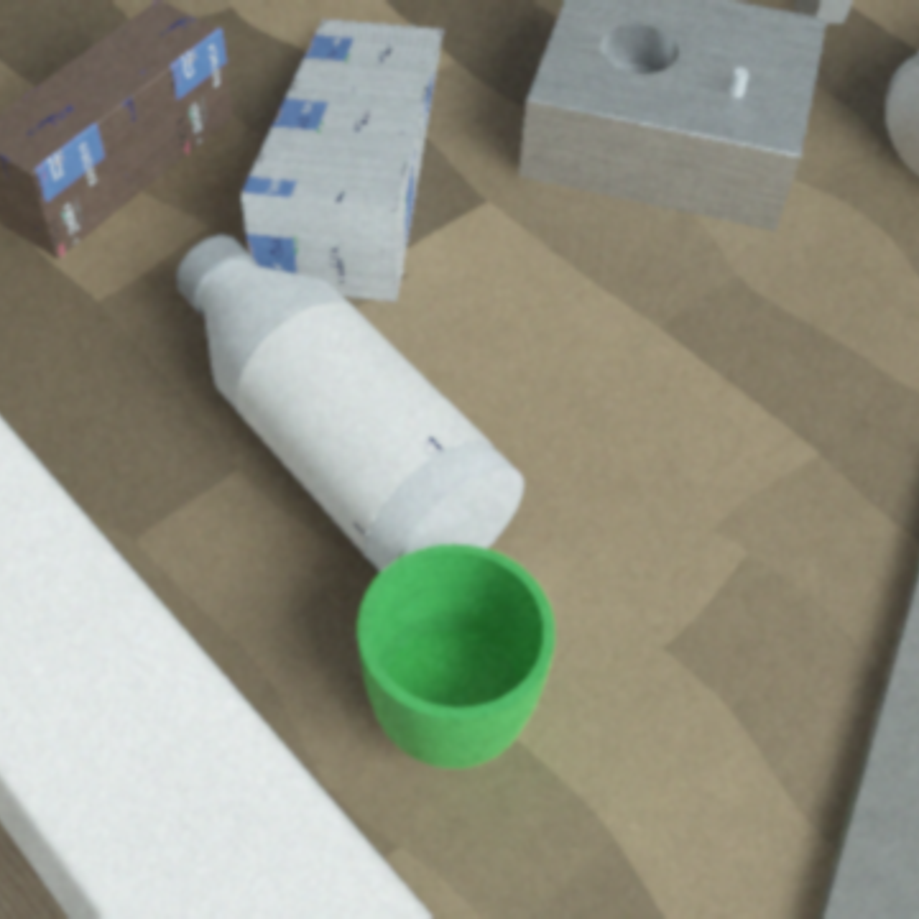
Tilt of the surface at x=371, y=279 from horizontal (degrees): 90 deg
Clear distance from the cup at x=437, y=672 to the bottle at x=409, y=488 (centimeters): 0.6 centimetres
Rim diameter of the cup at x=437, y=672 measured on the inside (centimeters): 5.4 centimetres
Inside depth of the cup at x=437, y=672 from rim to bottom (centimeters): 4.7 centimetres
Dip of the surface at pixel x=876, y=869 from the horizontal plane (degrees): 0 deg
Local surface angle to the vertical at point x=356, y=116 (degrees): 74 deg
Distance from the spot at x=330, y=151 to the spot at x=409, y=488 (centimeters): 18.1 centimetres
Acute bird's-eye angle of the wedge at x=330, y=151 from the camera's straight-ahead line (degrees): 2 deg
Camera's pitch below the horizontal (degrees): 55 deg
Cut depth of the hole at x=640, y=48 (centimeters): 2.2 centimetres
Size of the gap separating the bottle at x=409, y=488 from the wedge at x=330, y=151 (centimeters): 0.8 centimetres
